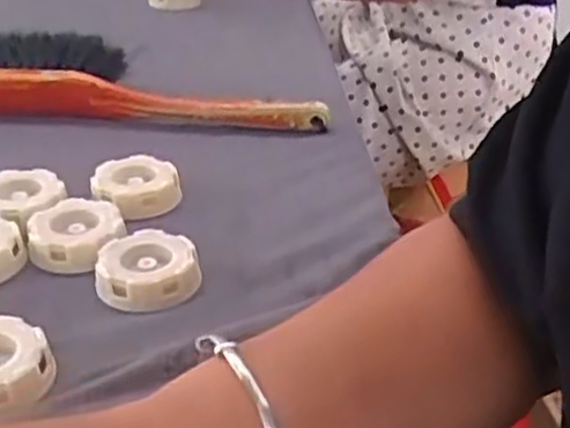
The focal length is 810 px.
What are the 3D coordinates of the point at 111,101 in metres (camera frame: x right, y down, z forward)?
(-0.144, -0.094, 0.694)

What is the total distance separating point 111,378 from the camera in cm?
42.2

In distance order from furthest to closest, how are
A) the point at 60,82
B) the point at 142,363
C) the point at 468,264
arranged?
1. the point at 60,82
2. the point at 142,363
3. the point at 468,264

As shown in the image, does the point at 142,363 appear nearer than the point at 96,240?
Yes

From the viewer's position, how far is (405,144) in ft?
3.640

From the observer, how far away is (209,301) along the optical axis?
0.492 m

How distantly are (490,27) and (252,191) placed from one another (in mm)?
574

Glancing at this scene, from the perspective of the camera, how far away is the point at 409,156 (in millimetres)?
1127

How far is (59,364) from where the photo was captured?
0.449 m

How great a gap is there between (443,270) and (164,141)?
346 millimetres

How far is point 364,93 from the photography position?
1104 mm

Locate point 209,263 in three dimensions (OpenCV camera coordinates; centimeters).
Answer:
(-4.8, 3.2, 52.3)

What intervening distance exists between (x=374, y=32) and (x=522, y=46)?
20.6cm

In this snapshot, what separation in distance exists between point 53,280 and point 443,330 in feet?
0.869

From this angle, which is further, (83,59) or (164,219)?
(83,59)

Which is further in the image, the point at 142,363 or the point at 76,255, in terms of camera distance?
the point at 76,255

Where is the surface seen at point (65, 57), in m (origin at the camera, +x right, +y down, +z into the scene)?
(-0.191, -0.136, 0.727)

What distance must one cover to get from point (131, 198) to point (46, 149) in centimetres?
16.0

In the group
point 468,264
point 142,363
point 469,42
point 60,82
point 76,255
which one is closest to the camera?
point 468,264

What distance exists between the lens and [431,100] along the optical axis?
108.1 centimetres

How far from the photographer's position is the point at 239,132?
2.285ft

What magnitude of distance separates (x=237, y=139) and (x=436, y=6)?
0.489 meters

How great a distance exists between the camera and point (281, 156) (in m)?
0.664
